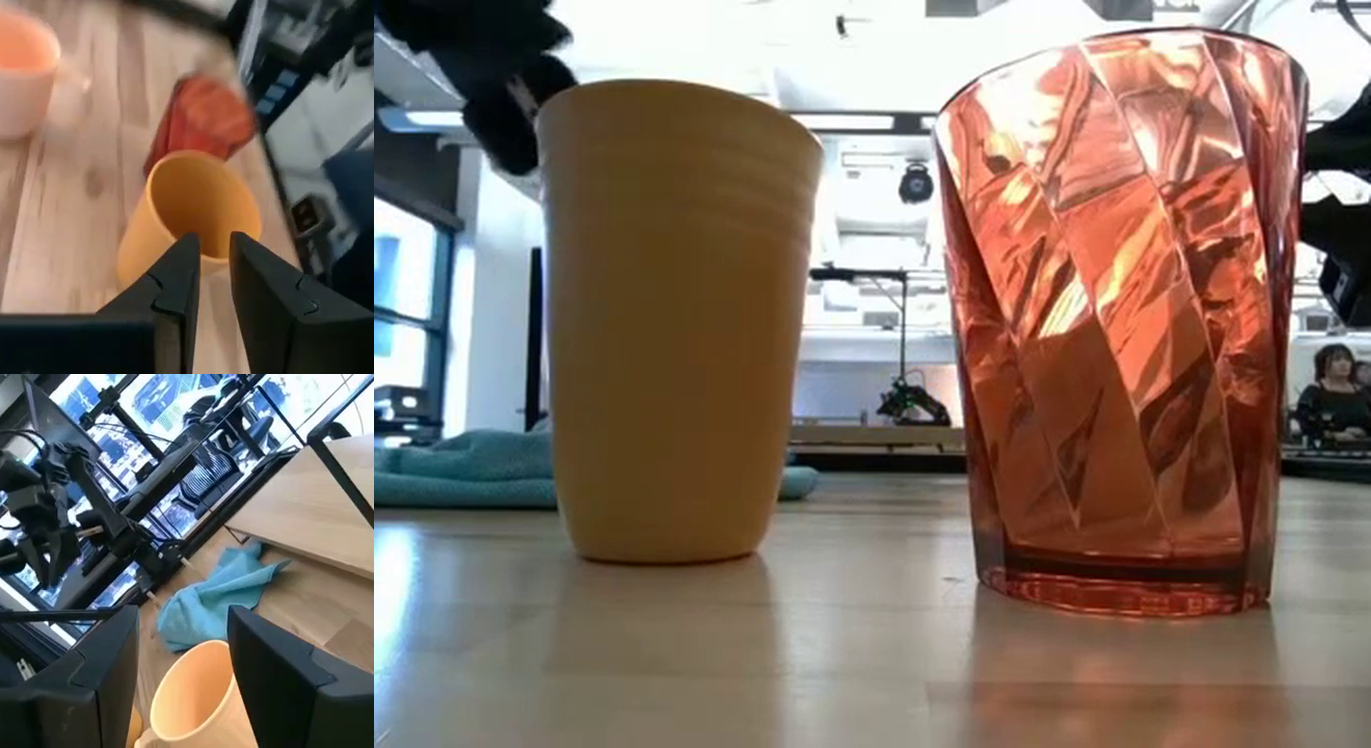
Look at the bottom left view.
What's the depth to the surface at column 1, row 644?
The camera is 70.2 centimetres from the surface at column 1, row 644.

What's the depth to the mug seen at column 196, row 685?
The camera is 29.2 centimetres from the mug seen at column 196, row 685.

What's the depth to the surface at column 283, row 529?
The camera is 45.2 centimetres from the surface at column 283, row 529.

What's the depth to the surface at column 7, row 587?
The camera is 328.8 centimetres from the surface at column 7, row 587.

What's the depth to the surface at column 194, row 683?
The camera is 29.2 centimetres from the surface at column 194, row 683.

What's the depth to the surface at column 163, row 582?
The camera is 76.1 centimetres from the surface at column 163, row 582.

